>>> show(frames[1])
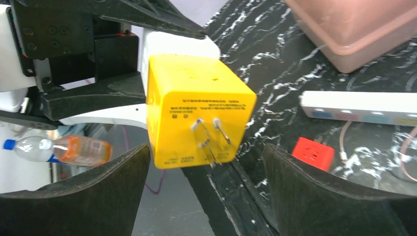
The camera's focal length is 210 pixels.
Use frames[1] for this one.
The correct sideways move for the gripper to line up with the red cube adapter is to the right.
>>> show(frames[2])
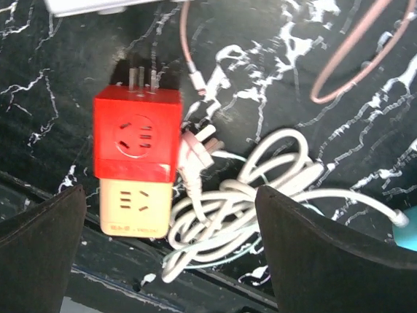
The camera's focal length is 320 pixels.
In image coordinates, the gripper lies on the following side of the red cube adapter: right.
